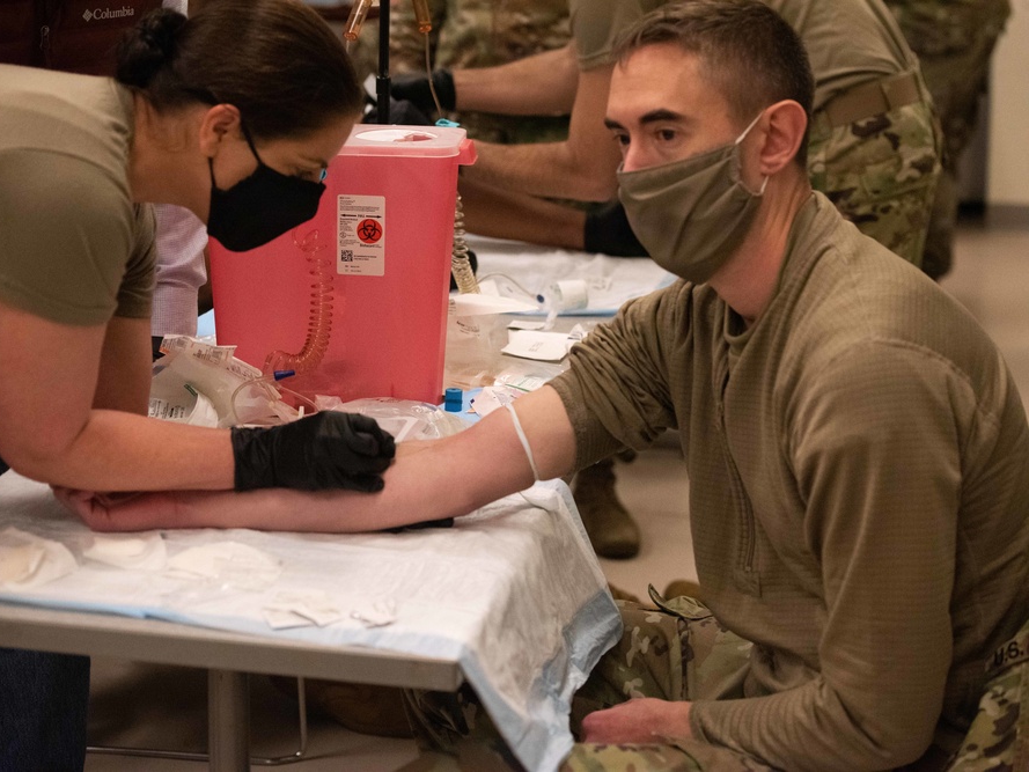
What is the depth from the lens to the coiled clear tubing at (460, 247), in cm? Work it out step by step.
Edge pixels: (457, 193), (477, 293)
Real size across the line of sight ≈ 18.5 cm
Apparent size = sqrt((477 - 457)^2 + (293 - 193)^2) = 102 px
Focal length ≈ 1260 px
Distance = focal length * real size / apparent size = 1260 * 18.5 / 102 = 228.5 cm
